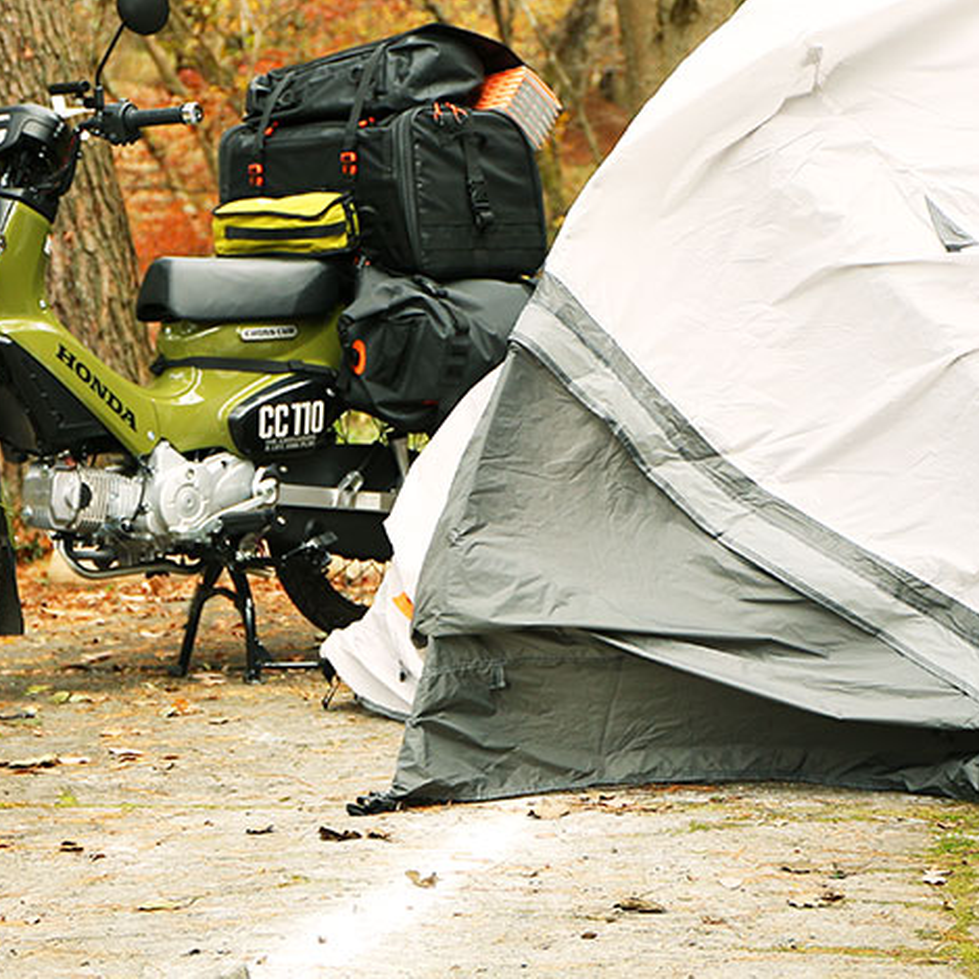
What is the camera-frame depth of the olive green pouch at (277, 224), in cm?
1160.9
